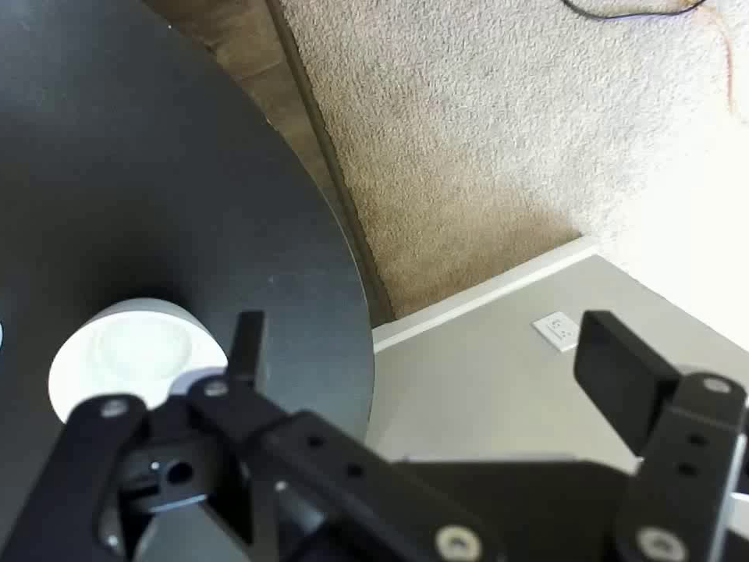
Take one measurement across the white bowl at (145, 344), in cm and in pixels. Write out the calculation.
True size ≈ 15.5 cm
Edges: (51, 401), (197, 321)
Size in pixels = √((197 − 51)² + (401 − 321)²) = 166 px
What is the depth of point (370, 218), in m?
1.231
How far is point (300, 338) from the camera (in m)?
0.632
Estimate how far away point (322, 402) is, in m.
0.674
